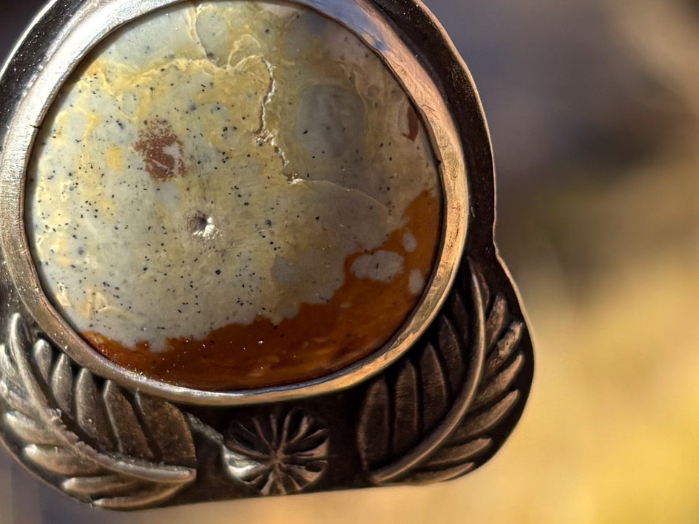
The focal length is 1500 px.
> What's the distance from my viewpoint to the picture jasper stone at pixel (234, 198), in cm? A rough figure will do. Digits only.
9
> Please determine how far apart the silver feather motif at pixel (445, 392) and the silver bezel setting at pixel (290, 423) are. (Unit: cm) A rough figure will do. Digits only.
1
